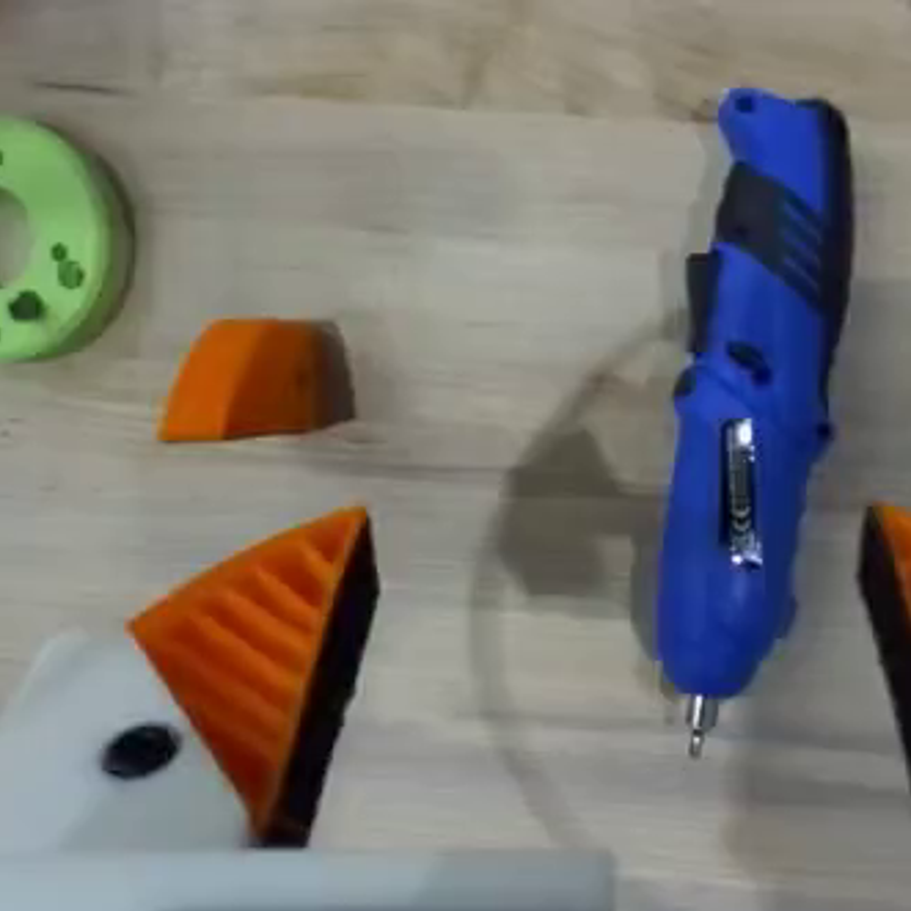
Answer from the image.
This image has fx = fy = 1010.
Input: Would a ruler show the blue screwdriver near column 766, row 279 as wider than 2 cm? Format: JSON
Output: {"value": true}
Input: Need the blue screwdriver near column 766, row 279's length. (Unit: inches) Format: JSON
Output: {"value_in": 7.8}
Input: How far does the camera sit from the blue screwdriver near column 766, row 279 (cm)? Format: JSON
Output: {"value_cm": 32.6}
